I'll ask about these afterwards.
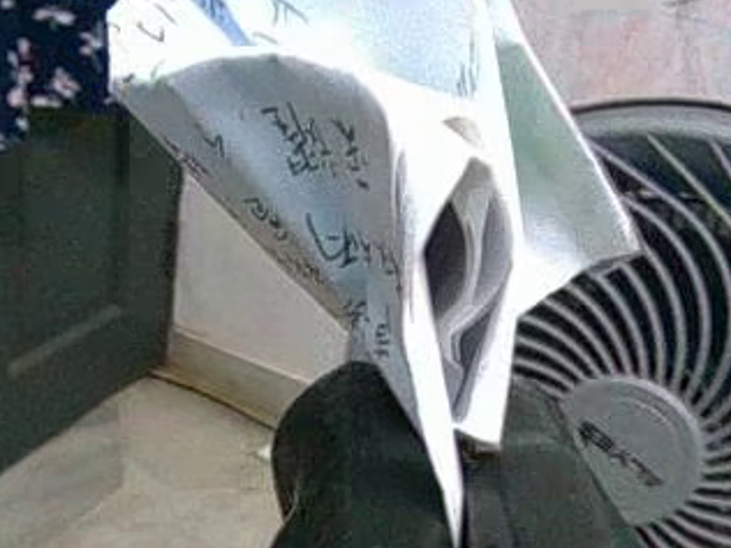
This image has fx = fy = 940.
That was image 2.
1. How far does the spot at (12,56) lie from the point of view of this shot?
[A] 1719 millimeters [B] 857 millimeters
B
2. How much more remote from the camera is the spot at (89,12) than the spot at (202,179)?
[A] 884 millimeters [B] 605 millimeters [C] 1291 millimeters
A
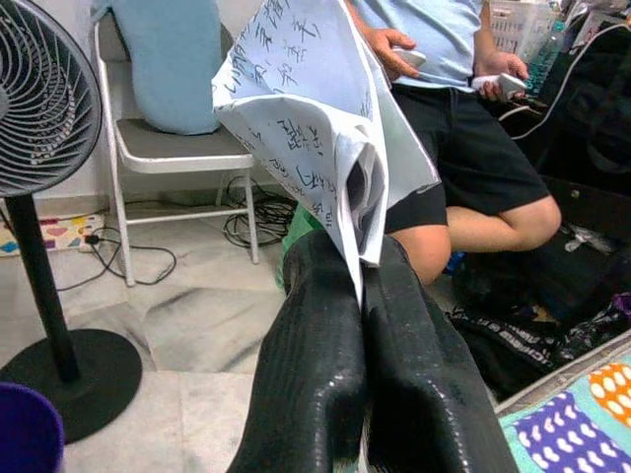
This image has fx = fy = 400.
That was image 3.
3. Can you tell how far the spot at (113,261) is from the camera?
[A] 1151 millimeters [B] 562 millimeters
A
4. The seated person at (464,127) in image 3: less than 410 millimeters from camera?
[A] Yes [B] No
B
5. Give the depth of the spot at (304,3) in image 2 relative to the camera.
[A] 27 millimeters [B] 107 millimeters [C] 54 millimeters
B
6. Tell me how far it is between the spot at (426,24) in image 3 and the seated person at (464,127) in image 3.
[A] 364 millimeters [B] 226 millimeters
B
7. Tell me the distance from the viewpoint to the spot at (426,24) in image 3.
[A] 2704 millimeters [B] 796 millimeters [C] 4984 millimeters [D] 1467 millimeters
B
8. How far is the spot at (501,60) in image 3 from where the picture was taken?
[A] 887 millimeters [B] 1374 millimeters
A
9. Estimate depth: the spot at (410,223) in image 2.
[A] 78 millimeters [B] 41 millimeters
A
